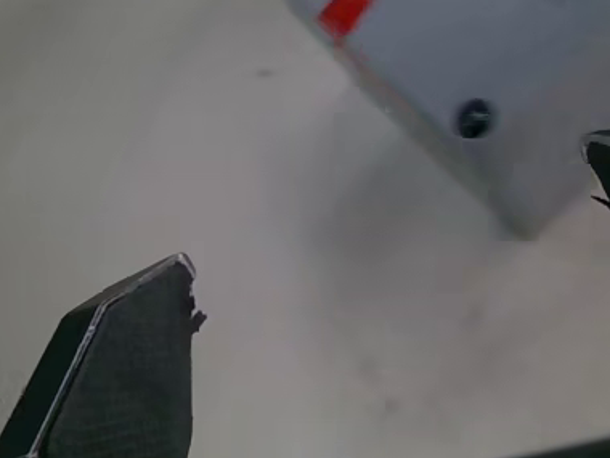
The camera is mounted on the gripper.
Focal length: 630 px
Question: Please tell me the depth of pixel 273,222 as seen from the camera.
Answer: 0.168 m

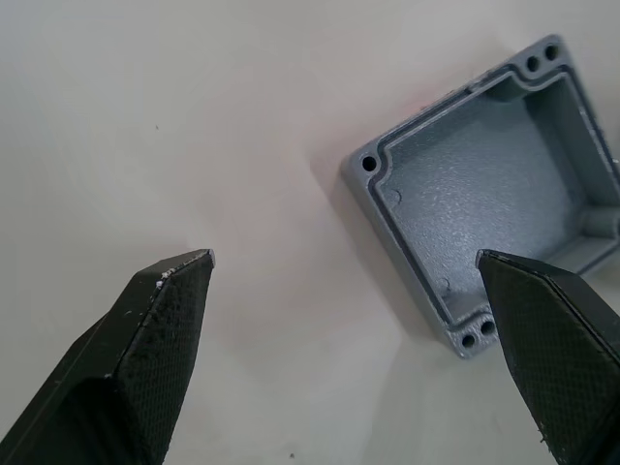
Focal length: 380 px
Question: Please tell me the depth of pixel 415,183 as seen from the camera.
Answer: 0.117 m

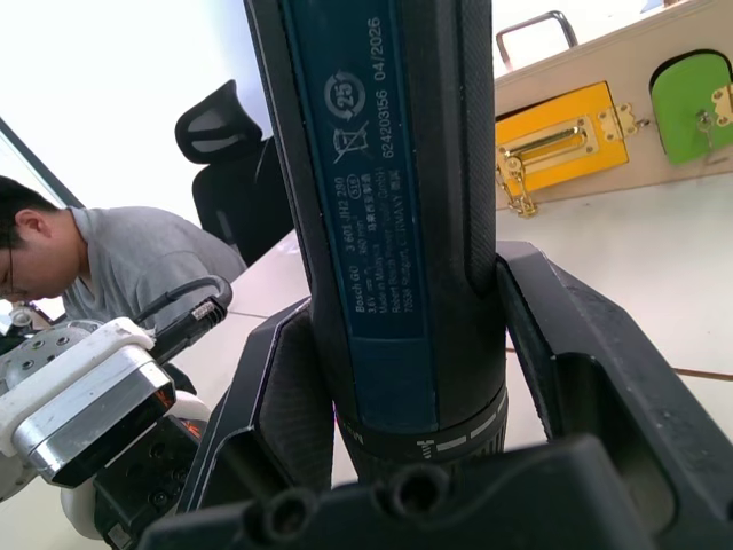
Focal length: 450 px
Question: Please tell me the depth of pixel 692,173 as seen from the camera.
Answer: 0.344 m

